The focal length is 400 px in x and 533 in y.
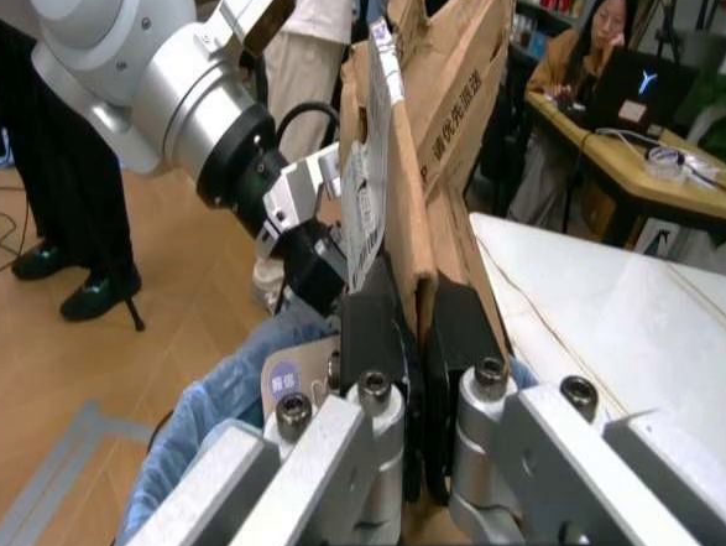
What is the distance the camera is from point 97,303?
1.464 meters

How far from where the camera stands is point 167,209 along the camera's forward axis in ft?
6.781

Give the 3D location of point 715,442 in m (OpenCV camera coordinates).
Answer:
(0.401, 0.145, 0.457)

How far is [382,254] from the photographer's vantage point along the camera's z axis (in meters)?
0.137

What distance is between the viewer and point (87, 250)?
1508 mm

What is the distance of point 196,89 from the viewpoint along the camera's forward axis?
27.3 centimetres

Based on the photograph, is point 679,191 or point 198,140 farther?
point 679,191

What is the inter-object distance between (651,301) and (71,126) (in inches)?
62.55

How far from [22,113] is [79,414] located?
78.8 centimetres

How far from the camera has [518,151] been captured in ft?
7.151

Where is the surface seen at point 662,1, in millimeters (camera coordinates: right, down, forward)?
(2250, -1526, 3033)

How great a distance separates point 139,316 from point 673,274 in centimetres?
163.7

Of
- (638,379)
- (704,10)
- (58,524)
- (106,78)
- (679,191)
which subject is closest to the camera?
(106,78)

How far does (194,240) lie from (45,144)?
0.698 m

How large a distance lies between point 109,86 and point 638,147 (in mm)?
1812

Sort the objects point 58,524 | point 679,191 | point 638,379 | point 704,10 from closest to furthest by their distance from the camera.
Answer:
point 638,379, point 58,524, point 679,191, point 704,10

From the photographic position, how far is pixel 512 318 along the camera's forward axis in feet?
1.828

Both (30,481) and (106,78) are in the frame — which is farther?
(30,481)

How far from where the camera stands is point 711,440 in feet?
1.503

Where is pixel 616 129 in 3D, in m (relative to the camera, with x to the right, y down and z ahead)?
(1.037, -0.440, 1.648)

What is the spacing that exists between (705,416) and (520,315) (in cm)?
22.7

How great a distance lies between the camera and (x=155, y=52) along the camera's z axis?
272 mm

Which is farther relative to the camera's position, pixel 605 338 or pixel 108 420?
pixel 108 420
